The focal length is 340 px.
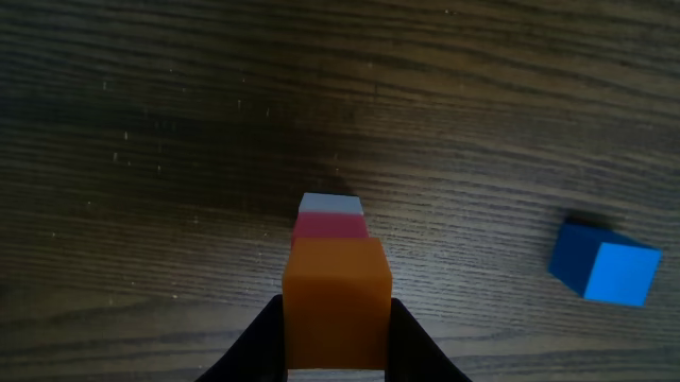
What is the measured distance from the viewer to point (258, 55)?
0.148 meters

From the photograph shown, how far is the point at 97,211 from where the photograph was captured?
163mm

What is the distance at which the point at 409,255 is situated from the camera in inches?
6.61

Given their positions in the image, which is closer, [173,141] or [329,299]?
[329,299]

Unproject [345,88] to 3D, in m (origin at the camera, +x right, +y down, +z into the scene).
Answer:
(0.005, -0.045, 0.151)

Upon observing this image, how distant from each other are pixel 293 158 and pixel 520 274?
12.5cm

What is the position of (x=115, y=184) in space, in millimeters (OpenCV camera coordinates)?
(-102, -4, 160)

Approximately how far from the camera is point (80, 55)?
14.9cm

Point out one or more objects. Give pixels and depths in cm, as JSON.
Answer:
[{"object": "blue cube", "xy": [604, 264], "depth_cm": 14.2}, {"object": "red cube", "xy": [330, 225], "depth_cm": 12.3}, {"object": "white cube", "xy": [330, 204], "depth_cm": 14.6}, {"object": "orange cube", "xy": [337, 302], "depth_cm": 8.4}]

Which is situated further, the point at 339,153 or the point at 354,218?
the point at 339,153

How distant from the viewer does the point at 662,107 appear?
0.154 meters

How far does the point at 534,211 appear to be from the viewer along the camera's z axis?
6.43 inches

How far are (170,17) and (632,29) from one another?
0.198 m

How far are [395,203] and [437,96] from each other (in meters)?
0.052

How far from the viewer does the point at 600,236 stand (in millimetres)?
150

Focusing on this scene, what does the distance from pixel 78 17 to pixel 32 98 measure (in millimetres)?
42

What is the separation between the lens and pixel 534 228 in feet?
0.542
